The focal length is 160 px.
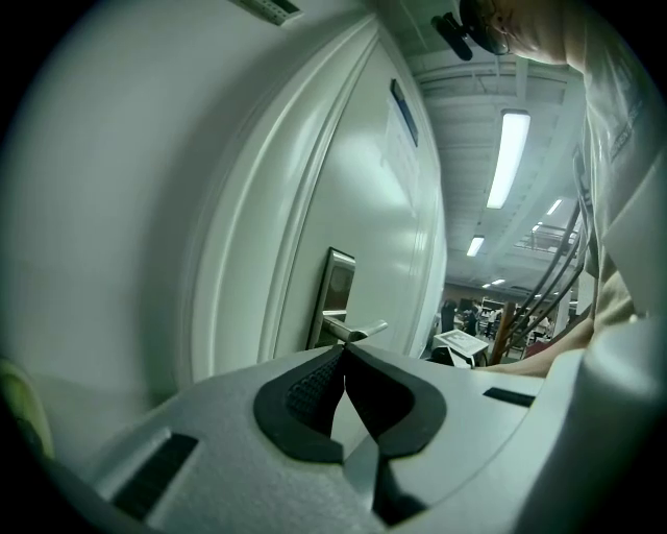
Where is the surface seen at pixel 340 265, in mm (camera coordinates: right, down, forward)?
(6, -2, 260)

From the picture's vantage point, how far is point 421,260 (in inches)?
30.99

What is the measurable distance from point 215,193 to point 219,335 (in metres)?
0.122

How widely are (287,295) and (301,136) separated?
0.655 feet

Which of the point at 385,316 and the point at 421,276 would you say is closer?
the point at 385,316

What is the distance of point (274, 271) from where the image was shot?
0.173 metres

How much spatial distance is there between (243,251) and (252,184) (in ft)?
0.201

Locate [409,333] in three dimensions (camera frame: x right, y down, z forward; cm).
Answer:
(43.8, 40.2, 86.3)

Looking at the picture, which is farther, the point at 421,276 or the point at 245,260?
the point at 421,276

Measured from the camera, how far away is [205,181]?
0.338ft

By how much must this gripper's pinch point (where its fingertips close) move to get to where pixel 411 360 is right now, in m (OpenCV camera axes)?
(0.033, -0.003, -0.036)

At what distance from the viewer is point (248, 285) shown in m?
0.142

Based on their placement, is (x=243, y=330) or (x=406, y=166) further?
(x=406, y=166)

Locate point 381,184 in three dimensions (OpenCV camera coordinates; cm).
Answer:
(11.1, -20.2, 35.0)

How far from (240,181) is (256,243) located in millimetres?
58

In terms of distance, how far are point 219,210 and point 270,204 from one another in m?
0.053

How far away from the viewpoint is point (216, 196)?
0.101 m

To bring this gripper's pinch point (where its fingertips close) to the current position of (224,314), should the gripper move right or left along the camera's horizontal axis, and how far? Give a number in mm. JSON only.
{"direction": "left", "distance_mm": 109}

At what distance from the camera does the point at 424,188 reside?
68.8 cm

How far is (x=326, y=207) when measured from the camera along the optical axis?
0.229 meters

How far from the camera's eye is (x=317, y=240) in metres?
0.226

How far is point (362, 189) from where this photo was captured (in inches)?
11.44

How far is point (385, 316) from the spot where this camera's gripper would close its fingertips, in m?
0.430

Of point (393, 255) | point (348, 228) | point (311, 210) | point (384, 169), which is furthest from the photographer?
point (393, 255)

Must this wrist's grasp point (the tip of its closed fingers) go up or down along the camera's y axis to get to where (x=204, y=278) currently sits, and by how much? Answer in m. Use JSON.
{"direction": "up", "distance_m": 0.044}

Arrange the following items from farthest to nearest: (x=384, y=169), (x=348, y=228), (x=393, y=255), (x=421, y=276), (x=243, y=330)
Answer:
(x=421, y=276)
(x=393, y=255)
(x=384, y=169)
(x=348, y=228)
(x=243, y=330)

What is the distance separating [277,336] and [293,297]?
58mm
